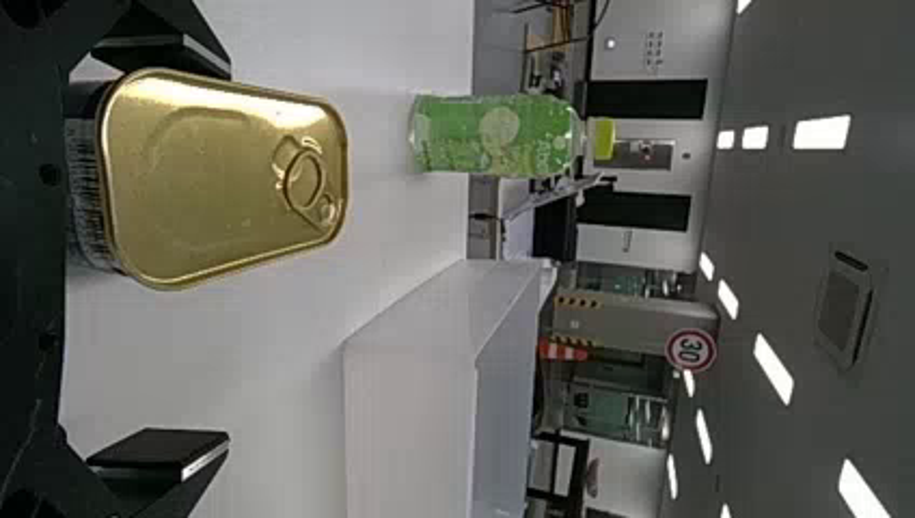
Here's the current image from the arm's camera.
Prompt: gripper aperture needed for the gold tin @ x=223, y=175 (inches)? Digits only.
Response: 2.2

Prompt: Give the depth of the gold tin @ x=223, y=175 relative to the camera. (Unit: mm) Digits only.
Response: 138

